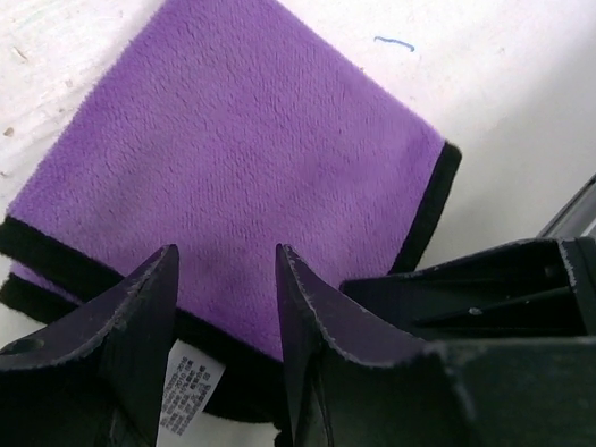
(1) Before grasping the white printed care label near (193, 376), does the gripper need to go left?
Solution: Yes
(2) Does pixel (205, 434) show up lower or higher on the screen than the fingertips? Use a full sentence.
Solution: In the shot, pixel (205, 434) appears lower than the fingertips.
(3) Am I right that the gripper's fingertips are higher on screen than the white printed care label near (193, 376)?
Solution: Yes.
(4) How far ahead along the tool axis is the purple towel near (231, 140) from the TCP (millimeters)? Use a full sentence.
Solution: The gripper's remaining advance to be level with the purple towel near (231, 140) is 47 millimeters.
